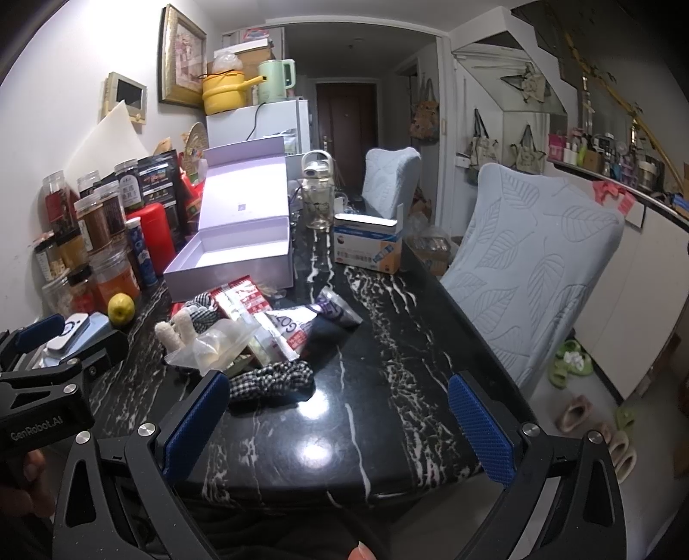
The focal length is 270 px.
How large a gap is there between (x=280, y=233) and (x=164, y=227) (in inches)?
10.77

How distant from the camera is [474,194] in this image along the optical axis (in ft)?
6.49

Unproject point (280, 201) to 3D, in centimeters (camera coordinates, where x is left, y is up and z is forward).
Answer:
(13.8, 21.6, 58.9)

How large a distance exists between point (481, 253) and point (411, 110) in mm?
2999

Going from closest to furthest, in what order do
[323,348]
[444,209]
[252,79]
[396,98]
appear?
[323,348] < [252,79] < [444,209] < [396,98]

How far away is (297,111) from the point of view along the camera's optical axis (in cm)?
103.3

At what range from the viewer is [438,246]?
6.038 feet

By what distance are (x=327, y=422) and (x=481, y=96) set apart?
250.1cm

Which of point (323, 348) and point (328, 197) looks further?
point (328, 197)

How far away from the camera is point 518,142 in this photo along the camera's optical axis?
1723 millimetres

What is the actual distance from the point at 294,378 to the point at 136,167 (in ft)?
1.80

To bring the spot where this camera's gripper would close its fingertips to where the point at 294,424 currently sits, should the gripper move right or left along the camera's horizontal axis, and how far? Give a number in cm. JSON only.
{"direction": "left", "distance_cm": 4.2}

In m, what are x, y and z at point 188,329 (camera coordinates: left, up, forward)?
(0.164, -0.039, 0.254)

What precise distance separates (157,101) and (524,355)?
1.39 m

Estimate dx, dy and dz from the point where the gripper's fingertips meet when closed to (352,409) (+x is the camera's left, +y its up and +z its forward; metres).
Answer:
(-0.011, -0.072, 0.103)

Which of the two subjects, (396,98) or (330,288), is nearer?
(330,288)

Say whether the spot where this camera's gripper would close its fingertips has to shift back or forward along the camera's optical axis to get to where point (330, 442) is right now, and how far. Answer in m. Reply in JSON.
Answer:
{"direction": "forward", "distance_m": 0.074}

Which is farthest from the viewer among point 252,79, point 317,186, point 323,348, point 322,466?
point 252,79

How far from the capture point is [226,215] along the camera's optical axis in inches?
22.35

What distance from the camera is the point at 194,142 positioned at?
72.9cm

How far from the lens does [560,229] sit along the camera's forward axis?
0.39 meters

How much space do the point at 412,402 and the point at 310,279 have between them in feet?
0.91

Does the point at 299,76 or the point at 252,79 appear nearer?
the point at 252,79

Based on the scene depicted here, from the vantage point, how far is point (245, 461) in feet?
0.61

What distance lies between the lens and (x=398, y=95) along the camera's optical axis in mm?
2735

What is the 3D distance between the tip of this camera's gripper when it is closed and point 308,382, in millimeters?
135

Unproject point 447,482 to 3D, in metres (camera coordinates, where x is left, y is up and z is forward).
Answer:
(-0.088, -0.153, 0.162)
